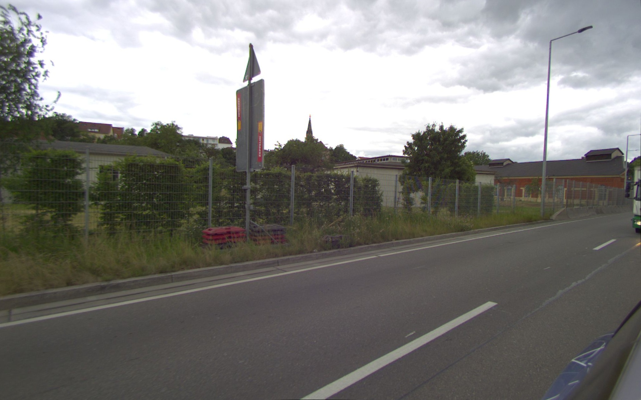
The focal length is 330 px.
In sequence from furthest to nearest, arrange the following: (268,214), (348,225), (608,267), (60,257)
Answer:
(268,214) → (348,225) → (608,267) → (60,257)

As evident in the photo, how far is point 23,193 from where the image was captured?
6679mm

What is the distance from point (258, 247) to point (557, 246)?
29.6 feet

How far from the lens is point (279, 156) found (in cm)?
2601

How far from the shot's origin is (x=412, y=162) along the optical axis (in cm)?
3037

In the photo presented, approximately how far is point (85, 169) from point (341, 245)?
620 centimetres

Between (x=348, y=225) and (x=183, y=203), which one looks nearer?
(x=183, y=203)

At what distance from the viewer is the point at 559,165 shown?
211ft

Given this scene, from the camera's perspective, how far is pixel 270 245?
760 centimetres

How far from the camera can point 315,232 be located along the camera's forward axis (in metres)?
8.55

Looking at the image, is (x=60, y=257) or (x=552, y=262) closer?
(x=60, y=257)

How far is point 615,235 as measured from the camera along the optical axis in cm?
1324

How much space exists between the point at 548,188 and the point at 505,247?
15.7 metres

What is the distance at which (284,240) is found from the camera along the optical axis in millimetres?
8540

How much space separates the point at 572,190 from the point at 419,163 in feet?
37.4

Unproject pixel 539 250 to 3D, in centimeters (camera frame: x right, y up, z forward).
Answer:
(635, -147, 941)

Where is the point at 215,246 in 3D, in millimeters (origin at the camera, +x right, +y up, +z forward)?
(-2115, -1012, 6961)

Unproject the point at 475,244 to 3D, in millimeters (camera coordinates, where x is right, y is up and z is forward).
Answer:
(4833, -1429, 10074)

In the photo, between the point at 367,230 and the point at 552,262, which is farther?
the point at 367,230

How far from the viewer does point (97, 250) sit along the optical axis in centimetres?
576

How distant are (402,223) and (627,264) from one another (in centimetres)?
553

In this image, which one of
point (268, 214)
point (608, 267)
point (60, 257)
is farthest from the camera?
point (268, 214)

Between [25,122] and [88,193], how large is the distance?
63.6ft
